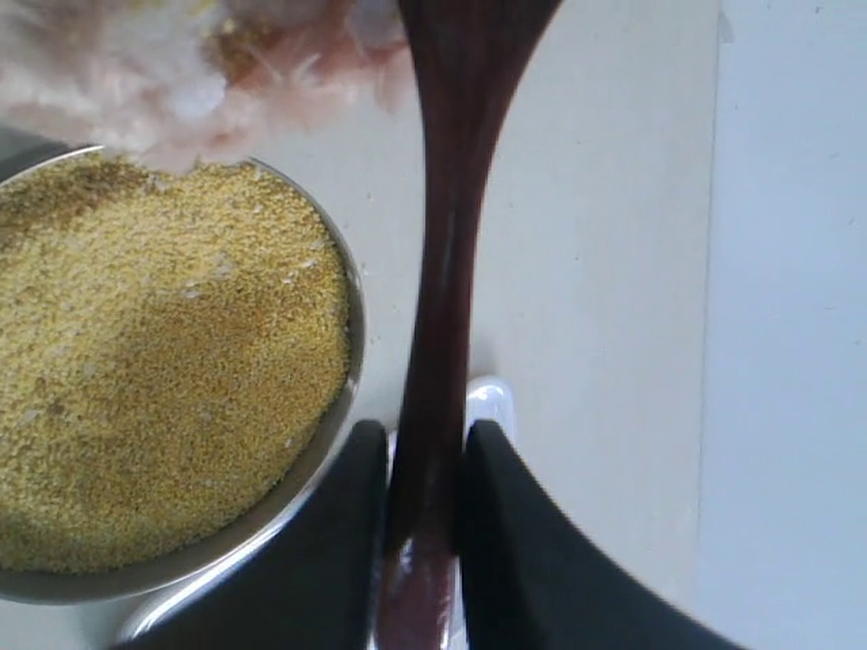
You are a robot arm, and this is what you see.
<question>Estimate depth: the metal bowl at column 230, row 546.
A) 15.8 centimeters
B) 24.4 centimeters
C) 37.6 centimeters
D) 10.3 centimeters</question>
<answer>B</answer>
